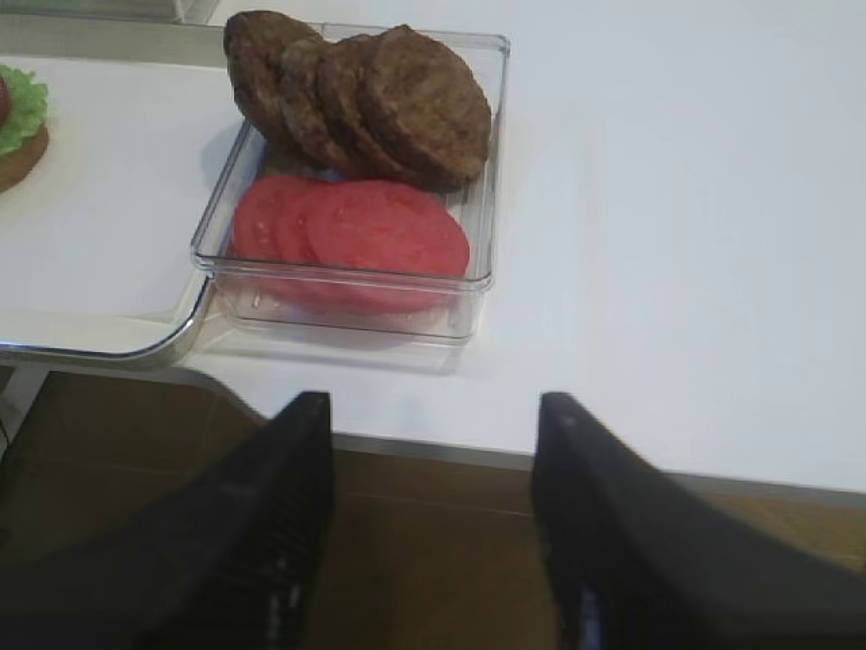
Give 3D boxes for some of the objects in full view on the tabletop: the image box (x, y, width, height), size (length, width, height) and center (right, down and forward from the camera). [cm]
1. clear plastic container: [192, 32, 317, 312], [19.0, 13.4, 4.7], [-3.1, -8.3, 34.8] cm

